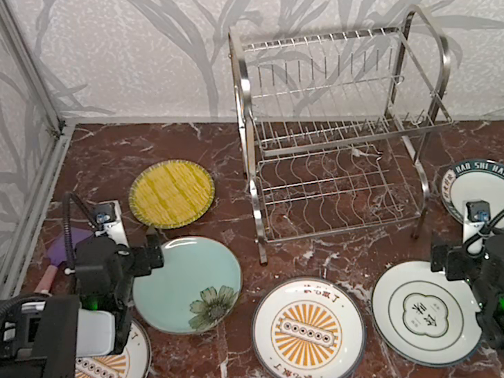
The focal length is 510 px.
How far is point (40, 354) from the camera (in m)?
0.48
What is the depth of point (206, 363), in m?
0.87
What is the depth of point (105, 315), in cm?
68.8
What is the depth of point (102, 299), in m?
0.74
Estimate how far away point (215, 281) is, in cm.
94.6
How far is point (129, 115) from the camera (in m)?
1.28
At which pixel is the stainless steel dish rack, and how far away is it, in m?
(333, 142), 0.759 m
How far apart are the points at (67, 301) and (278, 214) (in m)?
0.60
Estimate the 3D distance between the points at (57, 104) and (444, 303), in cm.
97.9
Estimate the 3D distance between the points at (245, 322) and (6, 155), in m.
0.62
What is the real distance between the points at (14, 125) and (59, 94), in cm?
14.3
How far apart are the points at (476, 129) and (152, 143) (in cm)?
77.8
